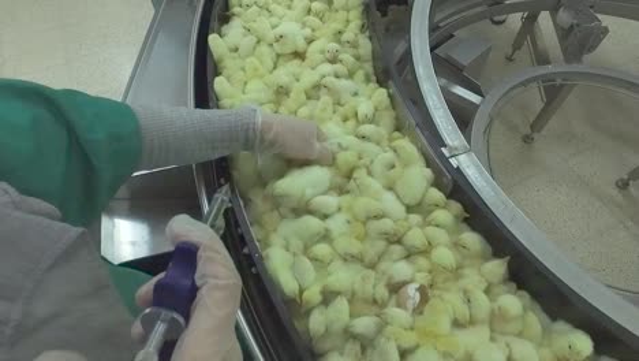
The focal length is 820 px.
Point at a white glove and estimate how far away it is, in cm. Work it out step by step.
Location: (292, 138)
Edge pixels: (260, 127), (331, 153)
Size in pixels = √((331 - 260)² + (153 - 127)²) = 76 px
Physical size ≈ 10.9 cm
Distance = focal length · physical size / size in pixels = 820 · 10.9 / 76 = 117.6 cm
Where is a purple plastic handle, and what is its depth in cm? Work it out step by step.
Location: (178, 281)
Edge pixels: (172, 311), (189, 242)
Size in pixels = √((189 - 172)² + (311 - 242)²) = 71 px
Physical size ≈ 8.3 cm
Distance = focal length · physical size / size in pixels = 820 · 8.3 / 71 = 95.9 cm
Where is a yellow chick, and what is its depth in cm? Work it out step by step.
Location: (302, 185)
Edge pixels: (275, 196), (329, 174)
Size in pixels = √((329 - 275)² + (196 - 174)²) = 58 px
Physical size ≈ 8.4 cm
Distance = focal length · physical size / size in pixels = 820 · 8.4 / 58 = 118.8 cm
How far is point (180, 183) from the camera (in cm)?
133.1
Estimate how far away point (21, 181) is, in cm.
98.3
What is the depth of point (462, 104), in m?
1.500
